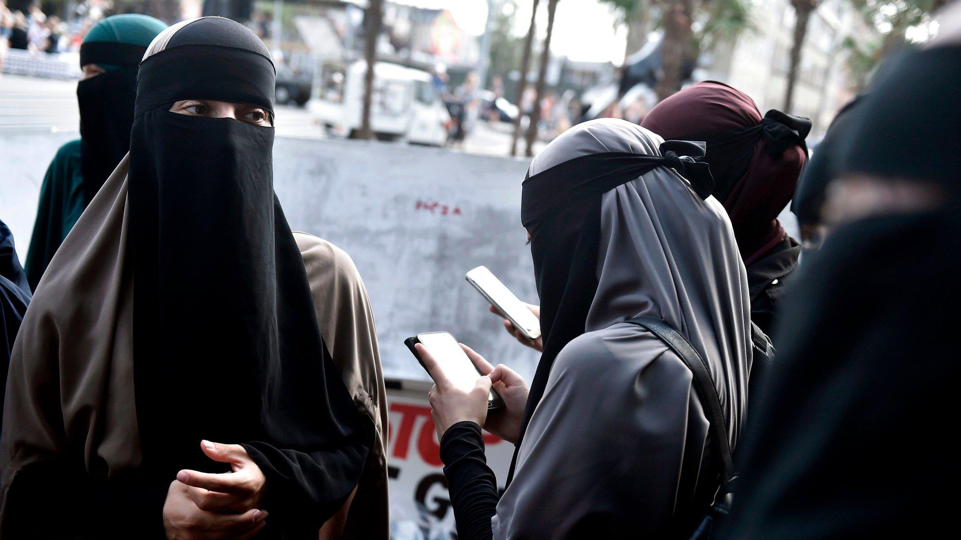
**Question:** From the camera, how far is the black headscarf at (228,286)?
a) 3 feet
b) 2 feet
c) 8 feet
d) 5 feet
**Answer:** d) 5 feet

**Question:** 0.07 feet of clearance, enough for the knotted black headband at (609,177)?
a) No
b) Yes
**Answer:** a) No

